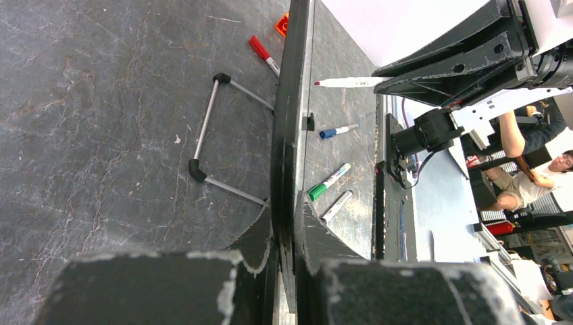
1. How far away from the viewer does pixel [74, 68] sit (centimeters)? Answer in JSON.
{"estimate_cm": 25.9}
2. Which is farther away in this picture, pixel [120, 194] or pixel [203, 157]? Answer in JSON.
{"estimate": "pixel [203, 157]"}
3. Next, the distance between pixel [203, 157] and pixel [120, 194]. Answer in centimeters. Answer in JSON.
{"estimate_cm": 9.4}
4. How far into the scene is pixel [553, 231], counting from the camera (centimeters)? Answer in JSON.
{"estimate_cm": 248.0}
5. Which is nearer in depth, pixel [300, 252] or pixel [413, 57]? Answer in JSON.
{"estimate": "pixel [300, 252]"}
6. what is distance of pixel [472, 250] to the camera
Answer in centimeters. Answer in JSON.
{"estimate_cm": 85.7}
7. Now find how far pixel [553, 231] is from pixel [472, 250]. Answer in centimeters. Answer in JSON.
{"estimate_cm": 237.5}
